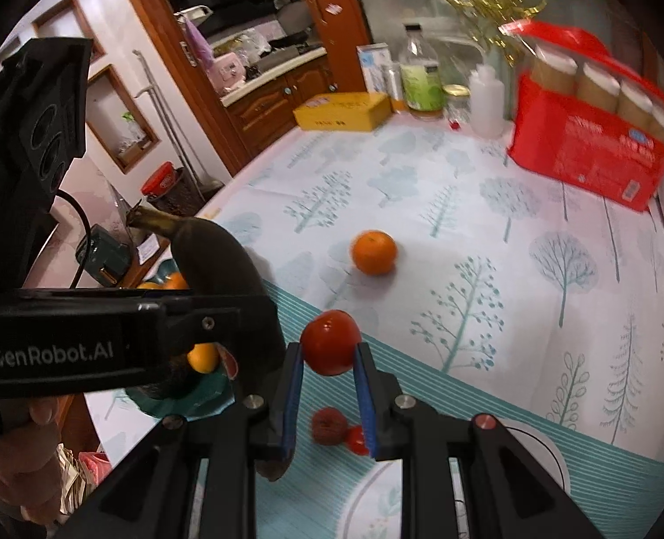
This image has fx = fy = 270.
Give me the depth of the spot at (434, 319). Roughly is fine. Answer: 23 centimetres
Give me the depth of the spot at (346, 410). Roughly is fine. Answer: 20 centimetres
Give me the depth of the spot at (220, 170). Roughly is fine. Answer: 130 centimetres
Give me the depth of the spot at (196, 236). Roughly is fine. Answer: 11 centimetres
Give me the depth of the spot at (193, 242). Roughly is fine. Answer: 11 centimetres
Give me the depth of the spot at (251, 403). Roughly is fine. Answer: 7 centimetres
